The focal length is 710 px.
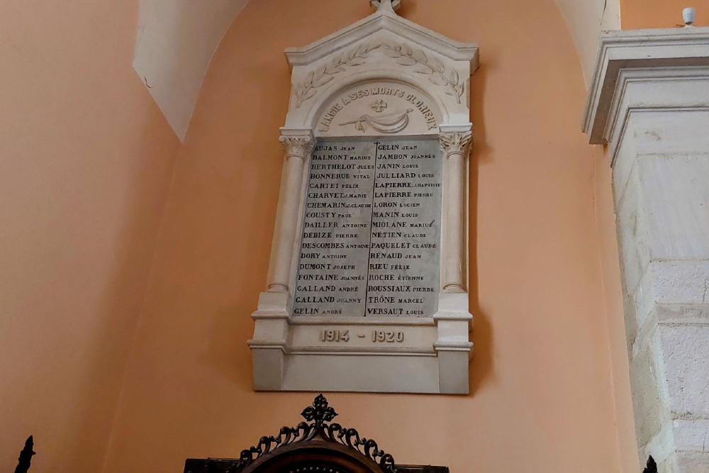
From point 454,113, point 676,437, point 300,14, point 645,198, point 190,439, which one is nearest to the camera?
point 676,437

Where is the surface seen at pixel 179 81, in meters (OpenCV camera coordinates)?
(-0.99, -0.88, 4.03)

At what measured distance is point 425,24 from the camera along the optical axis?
4.35 metres

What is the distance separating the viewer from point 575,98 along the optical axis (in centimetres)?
391

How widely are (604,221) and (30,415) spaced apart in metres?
2.65

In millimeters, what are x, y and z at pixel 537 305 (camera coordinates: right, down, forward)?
(858, 327, 3344)

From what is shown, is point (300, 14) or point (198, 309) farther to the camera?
point (300, 14)

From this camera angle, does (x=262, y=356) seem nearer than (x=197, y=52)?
Yes

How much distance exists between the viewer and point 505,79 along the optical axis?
4055 millimetres

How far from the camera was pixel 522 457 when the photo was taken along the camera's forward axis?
299 centimetres

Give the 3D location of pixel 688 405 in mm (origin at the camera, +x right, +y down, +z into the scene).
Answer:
(1082, 547, 2307)

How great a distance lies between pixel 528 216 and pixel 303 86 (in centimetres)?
146

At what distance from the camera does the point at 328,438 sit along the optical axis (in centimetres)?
232

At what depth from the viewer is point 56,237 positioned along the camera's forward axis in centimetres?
292

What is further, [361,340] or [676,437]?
[361,340]

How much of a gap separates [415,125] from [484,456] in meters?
1.76

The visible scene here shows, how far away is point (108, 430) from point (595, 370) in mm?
2219

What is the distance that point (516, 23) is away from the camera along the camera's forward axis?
168 inches

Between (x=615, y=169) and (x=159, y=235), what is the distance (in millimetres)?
2314

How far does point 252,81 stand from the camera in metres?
4.29

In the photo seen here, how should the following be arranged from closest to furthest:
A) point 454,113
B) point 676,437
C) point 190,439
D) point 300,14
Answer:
point 676,437 → point 190,439 → point 454,113 → point 300,14

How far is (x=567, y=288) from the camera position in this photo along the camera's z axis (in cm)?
338

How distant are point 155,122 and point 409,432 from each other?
2065 millimetres
